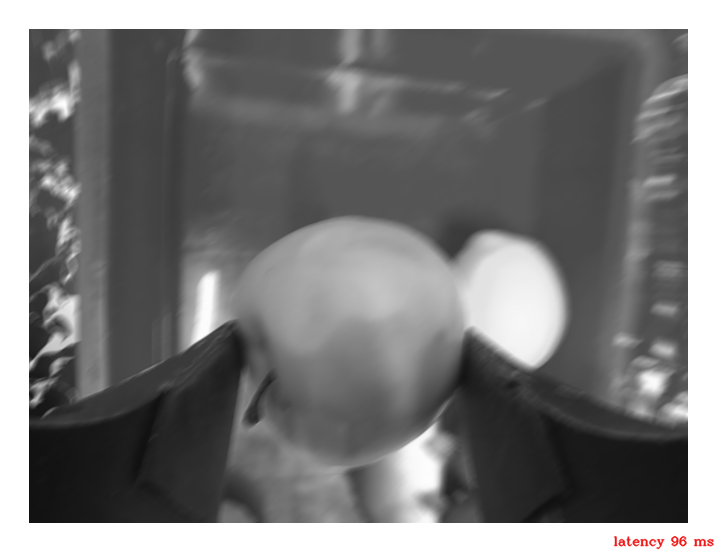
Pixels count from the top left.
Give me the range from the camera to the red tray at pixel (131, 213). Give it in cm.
21.3 centimeters.
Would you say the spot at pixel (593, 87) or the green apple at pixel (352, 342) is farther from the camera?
The spot at pixel (593, 87).
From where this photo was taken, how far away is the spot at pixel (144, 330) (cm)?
23.5 centimeters.
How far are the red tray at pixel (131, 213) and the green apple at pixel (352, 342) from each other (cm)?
16.3 centimeters.
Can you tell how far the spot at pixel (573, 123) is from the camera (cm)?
26.8 centimeters.
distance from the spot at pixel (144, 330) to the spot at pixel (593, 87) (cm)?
30.0 centimeters.
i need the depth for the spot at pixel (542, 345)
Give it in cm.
26.0 centimeters.
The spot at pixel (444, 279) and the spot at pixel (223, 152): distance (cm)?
19.9 centimeters.
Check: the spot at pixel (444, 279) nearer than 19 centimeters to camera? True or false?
True.
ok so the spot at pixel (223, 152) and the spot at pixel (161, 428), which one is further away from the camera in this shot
The spot at pixel (223, 152).
